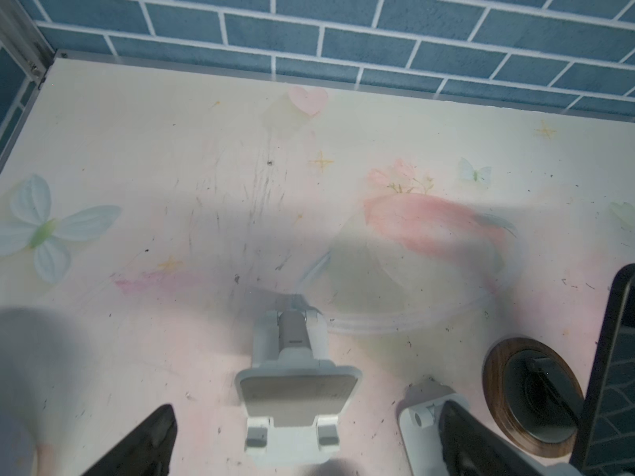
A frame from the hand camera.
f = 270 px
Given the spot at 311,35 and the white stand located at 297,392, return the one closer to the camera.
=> The white stand located at 297,392.
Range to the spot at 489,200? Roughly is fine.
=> Roughly 341 mm.
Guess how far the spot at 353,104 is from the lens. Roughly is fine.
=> Roughly 377 mm.
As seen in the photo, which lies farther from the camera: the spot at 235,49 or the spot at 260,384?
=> The spot at 235,49.
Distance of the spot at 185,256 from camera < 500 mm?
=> Yes.
